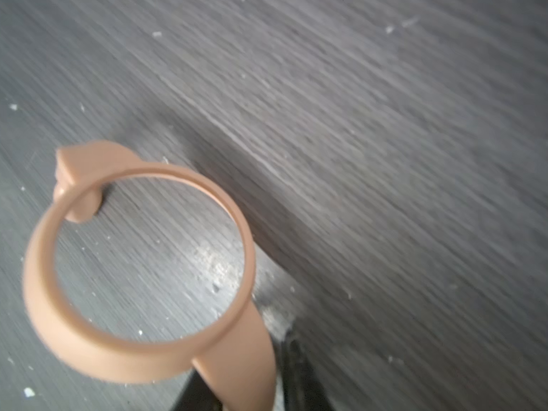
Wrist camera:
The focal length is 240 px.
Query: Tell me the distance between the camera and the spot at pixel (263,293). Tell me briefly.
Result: The depth is 0.099 m.
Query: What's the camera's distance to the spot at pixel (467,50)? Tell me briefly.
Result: The spot at pixel (467,50) sits about 0.075 m away.
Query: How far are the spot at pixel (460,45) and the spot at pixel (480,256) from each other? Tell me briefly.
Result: I get 0.060 m.
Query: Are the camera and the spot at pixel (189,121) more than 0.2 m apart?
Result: no
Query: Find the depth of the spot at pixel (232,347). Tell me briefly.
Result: It's roughly 0.068 m from the lens.
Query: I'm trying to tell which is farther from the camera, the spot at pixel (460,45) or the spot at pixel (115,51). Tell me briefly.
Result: I think the spot at pixel (115,51).
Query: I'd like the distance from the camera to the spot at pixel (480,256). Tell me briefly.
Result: It's roughly 0.077 m from the lens.
